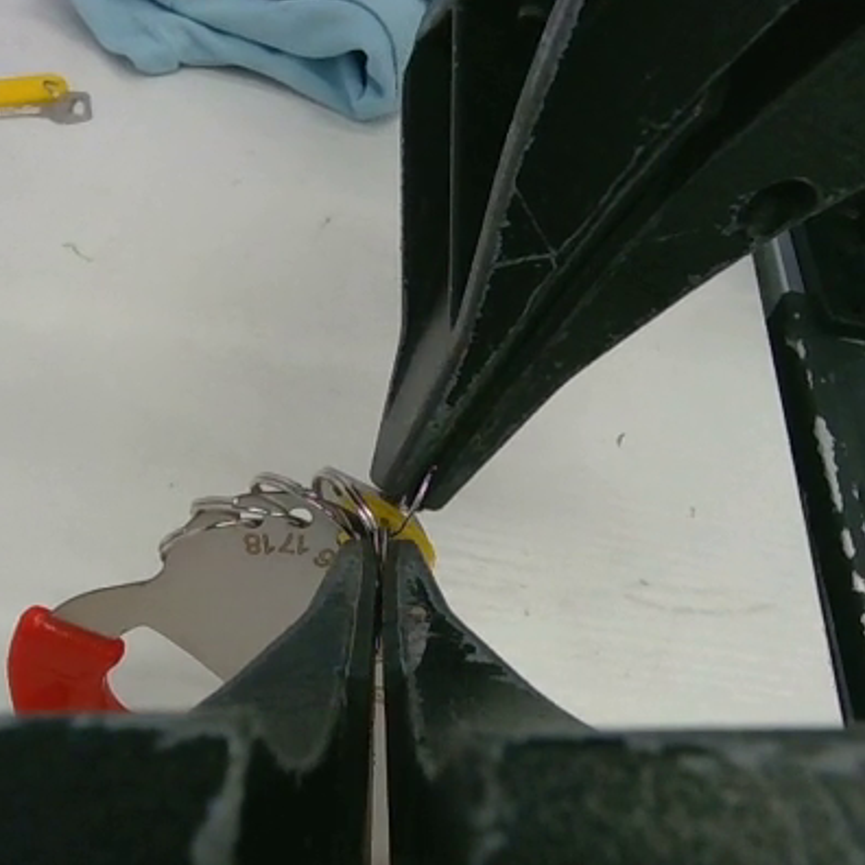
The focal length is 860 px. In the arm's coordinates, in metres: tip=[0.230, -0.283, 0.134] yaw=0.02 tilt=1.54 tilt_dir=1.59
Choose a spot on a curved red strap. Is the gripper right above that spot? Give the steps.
Curved red strap: at (57, 660)
Where the gripper would land: (358, 775)
Error right in the picture: about -0.062 m
Error up in the picture: about -0.007 m (as if seen from straight overhead; perspective puts the point's pixel above the landing spot)
Picture right, in the arm's axes = (cos(yaw), sin(yaw)) = (cos(0.02), sin(0.02)) = (1.000, 0.020)
Picture up, in the arm's axes = (-sin(yaw), cos(yaw)) = (-0.020, 1.000)
Move = error right * picture right + error up * picture up = -0.062 * (1.000, 0.020) + (-0.007) * (-0.020, 1.000) = (-0.062, -0.008) m
Target = tip + move = (0.230, -0.283) + (-0.062, -0.008) = (0.168, -0.291) m
Length of the move = sqrt((-0.062)^2 + (-0.008)^2) = 0.063 m
Lined up (within 0.02 m)? 0.063 >= 0.02, so no
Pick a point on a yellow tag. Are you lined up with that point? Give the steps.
Yellow tag: at (9, 92)
Where the gripper would land: (358, 775)
Error right in the picture: about -0.182 m
Error up in the picture: about 0.325 m
Picture right, in the arm's axes = (cos(yaw), sin(yaw)) = (cos(0.02), sin(0.02)) = (1.000, 0.020)
Picture up, in the arm's axes = (-sin(yaw), cos(yaw)) = (-0.020, 1.000)
Move = error right * picture right + error up * picture up = -0.182 * (1.000, 0.020) + 0.325 * (-0.020, 1.000) = (-0.189, 0.321) m
Target = tip + move = (0.230, -0.283) + (-0.189, 0.321) = (0.041, 0.038) m
Length of the move = sqrt((-0.189)^2 + 0.321^2) = 0.373 m
Lined up (within 0.02 m)? 0.373 >= 0.02, so no
